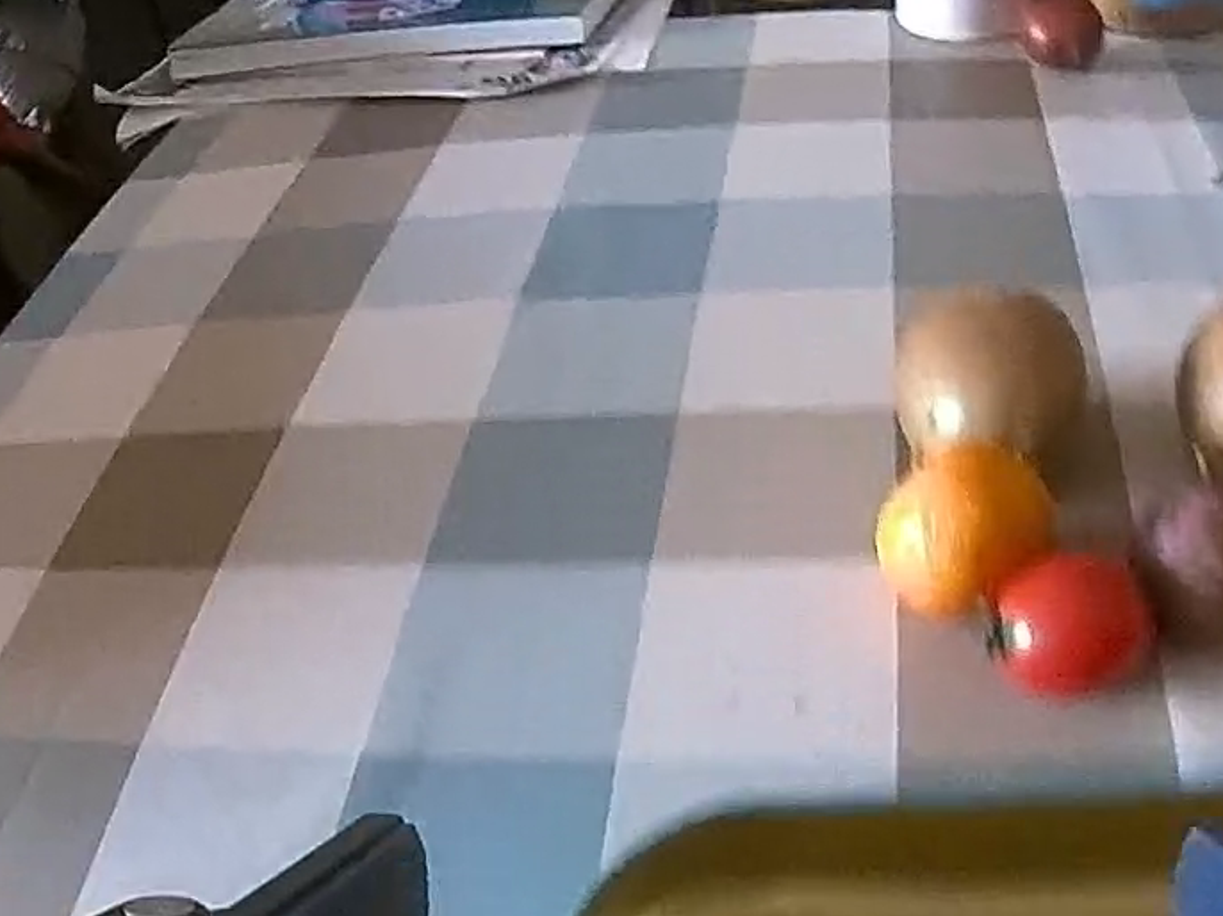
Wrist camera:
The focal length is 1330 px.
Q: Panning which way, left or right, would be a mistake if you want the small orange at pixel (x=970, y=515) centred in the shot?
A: left
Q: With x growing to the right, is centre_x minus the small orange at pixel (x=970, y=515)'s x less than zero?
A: yes
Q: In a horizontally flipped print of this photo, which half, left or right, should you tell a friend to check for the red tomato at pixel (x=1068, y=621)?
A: left
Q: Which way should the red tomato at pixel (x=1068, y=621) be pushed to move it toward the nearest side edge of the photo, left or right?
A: right
